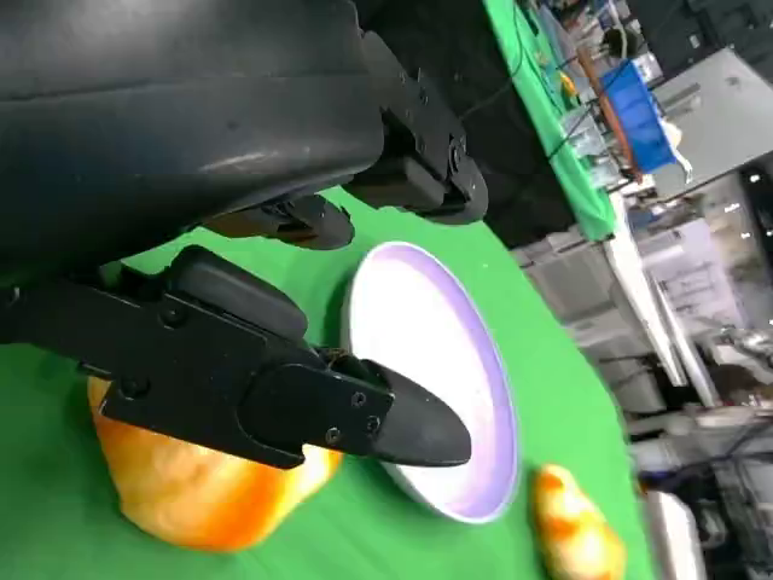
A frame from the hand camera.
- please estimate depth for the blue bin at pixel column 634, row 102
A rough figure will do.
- 100cm
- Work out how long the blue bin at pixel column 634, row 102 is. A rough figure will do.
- 24cm
